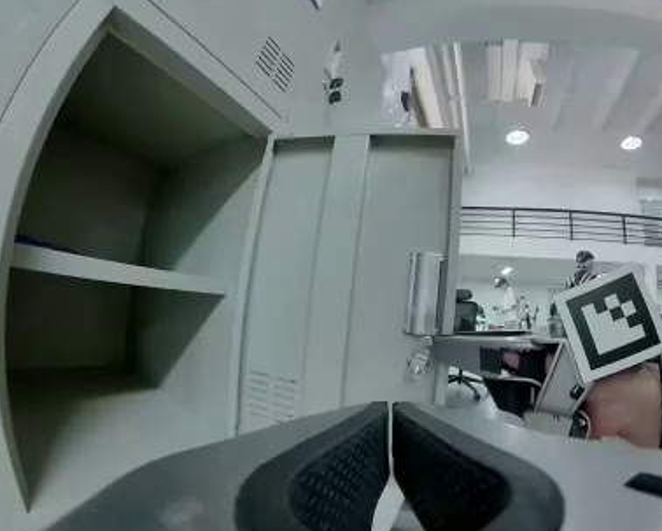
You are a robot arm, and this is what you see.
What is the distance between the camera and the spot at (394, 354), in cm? 25.9
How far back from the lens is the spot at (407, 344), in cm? 25.6
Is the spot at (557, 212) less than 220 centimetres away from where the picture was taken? no
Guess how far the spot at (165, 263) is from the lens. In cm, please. 46.9
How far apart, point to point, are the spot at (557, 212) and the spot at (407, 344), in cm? 669.1
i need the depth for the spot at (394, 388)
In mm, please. 252
